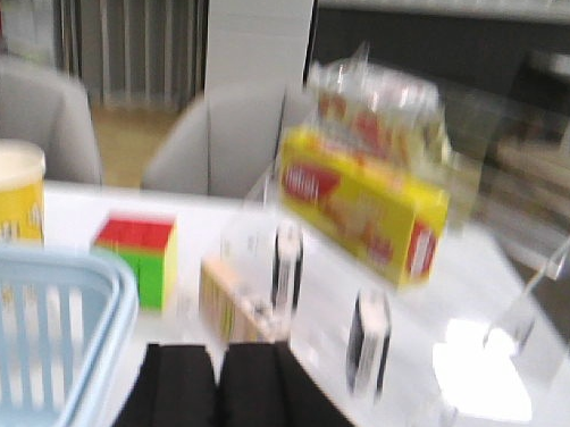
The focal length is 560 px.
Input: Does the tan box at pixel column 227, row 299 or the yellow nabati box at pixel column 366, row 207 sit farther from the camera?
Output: The tan box, I'd say.
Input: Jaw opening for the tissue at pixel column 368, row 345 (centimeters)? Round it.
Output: 3 cm or so.
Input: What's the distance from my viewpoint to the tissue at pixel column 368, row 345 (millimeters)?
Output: Maybe 444 mm.
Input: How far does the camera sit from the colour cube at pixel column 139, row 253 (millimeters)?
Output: Approximately 636 mm.
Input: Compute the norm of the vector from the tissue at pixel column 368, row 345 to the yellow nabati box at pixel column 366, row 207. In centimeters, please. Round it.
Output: About 13 cm, straight-line.
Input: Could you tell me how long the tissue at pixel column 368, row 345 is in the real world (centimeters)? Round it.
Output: Roughly 8 cm.
